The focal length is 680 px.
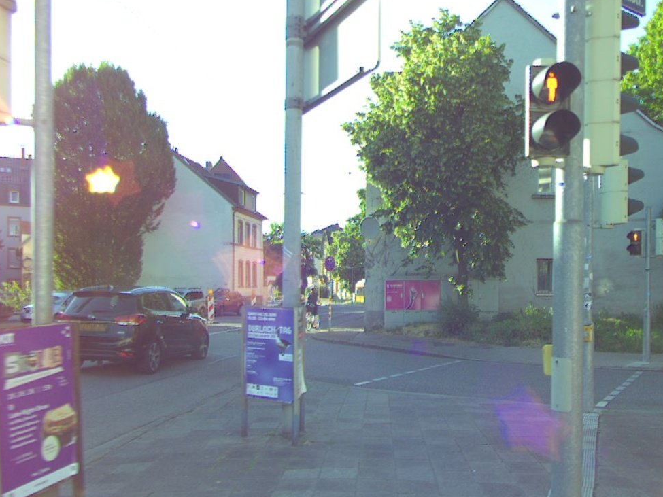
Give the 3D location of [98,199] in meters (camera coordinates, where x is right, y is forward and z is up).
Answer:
(-15.17, 44.07, 3.02)

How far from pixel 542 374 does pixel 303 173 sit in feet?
25.3

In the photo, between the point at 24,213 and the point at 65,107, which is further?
the point at 24,213

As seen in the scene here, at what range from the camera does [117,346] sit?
1171 centimetres

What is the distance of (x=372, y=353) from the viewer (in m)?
17.1

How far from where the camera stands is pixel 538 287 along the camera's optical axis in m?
23.9

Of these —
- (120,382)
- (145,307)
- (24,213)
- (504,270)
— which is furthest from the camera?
(24,213)

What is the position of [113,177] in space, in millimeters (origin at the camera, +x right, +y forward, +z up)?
(-13756, 42802, 4237)

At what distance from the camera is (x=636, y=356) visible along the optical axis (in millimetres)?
15068

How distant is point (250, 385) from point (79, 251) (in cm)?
4016

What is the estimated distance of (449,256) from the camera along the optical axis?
2440 cm

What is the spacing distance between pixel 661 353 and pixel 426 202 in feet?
24.2

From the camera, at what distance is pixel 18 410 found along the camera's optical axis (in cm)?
825

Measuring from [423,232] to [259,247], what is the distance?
39.1m

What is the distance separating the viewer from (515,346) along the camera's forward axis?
17.2 meters

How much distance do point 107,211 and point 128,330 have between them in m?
34.3

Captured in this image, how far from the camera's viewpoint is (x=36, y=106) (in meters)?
3.75

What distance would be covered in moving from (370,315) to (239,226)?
3100 cm

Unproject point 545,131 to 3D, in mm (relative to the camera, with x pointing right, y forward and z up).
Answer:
(1282, 4109, 670)

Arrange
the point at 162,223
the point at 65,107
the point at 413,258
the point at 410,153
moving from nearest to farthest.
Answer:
the point at 65,107 < the point at 410,153 < the point at 413,258 < the point at 162,223

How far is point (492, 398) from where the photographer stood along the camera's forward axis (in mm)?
8944

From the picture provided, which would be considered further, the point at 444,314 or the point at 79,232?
the point at 79,232

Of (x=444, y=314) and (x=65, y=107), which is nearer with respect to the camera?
(x=65, y=107)
